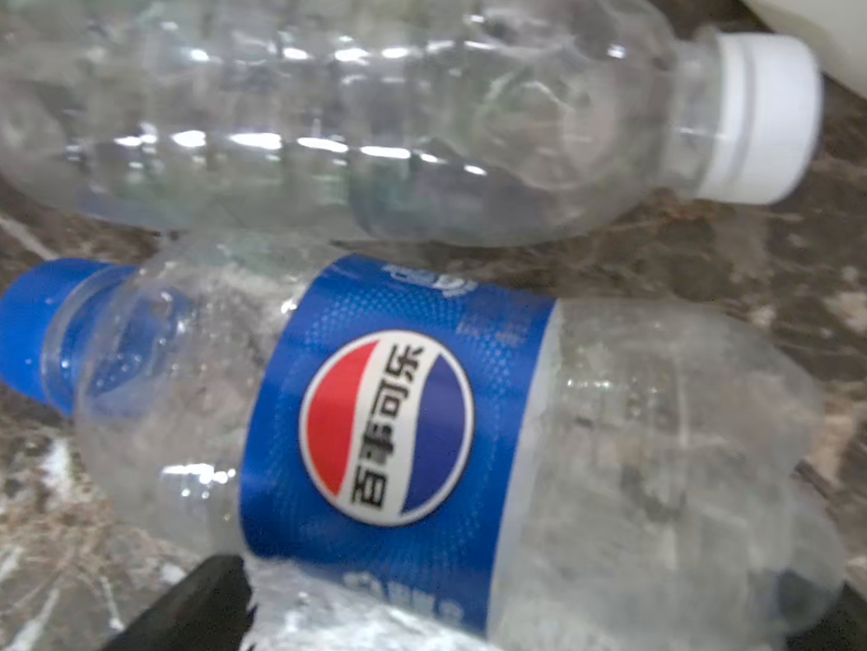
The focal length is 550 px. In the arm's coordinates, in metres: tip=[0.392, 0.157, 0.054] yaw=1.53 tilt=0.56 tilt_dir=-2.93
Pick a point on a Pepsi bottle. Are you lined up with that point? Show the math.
Pepsi bottle: at (517, 461)
Where the gripper would land: (502, 582)
Error right in the picture ~ 0.005 m
Error up in the picture ~ 0.023 m
Picture right, in the arm's axes = (cos(yaw), sin(yaw)) = (cos(1.53), sin(1.53)) = (0.041, 0.999)
Picture up, in the arm's axes = (-sin(yaw), cos(yaw)) = (-0.999, 0.041)
Move = error right * picture right + error up * picture up = 0.005 * (0.041, 0.999) + 0.023 * (-0.999, 0.041) = (-0.023, 0.006) m
Target = tip + move = (0.392, 0.157) + (-0.023, 0.006) = (0.369, 0.163) m
Length of the move = sqrt((-0.023)**2 + 0.006**2) = 0.024 m
Lined up (within 0.02 m)? 0.024 >= 0.02, so no
